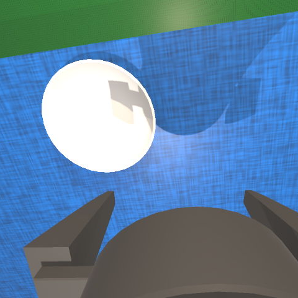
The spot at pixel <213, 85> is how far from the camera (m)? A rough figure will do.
0.22 meters

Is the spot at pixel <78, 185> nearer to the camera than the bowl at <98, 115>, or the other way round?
the bowl at <98, 115>

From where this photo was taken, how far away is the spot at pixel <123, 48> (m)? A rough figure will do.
0.22 meters

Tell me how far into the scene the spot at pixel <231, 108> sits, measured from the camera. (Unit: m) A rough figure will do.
0.23 meters

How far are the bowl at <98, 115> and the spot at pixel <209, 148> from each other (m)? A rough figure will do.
0.16 meters

